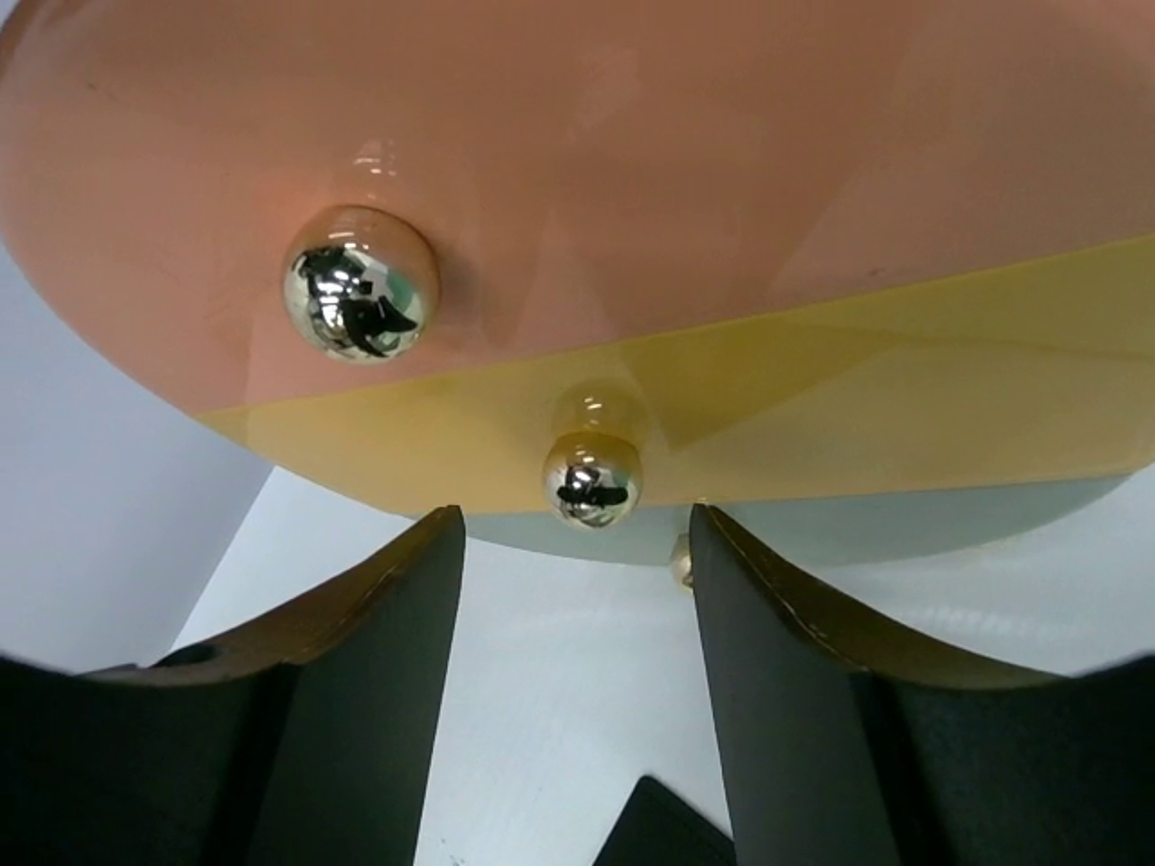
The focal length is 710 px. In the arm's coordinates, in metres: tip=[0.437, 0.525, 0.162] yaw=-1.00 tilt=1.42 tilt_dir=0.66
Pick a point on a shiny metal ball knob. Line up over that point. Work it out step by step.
Shiny metal ball knob: at (594, 479)
Going straight down, the gripper lands at: (594, 539)
Error right in the picture ≈ 0.003 m
Error up in the picture ≈ 0.012 m
Picture right, in the arm's axes = (cos(yaw), sin(yaw)) = (cos(-1.00), sin(-1.00)) = (0.540, -0.841)
Picture up, in the arm's axes = (-sin(yaw), cos(yaw)) = (0.841, 0.540)
Move = error right × picture right + error up × picture up = 0.003 × (0.540, -0.841) + 0.012 × (0.841, 0.540) = (0.012, 0.004) m
Goal = tip + move = (0.437, 0.525) + (0.012, 0.004) = (0.449, 0.529) m
Distance to move = √(0.012² + 0.004²) = 0.013 m
Lined up before the move (within 0.02 m)? 0.013 < 0.02, so yes
